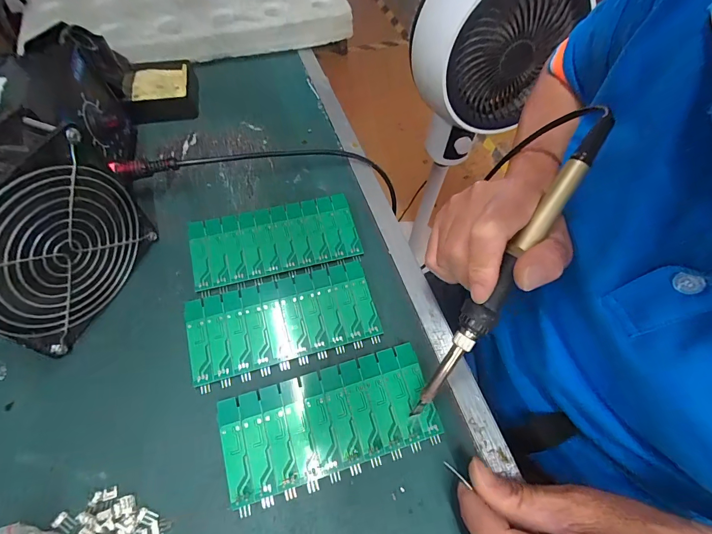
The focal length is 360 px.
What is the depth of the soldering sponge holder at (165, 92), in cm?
39.3
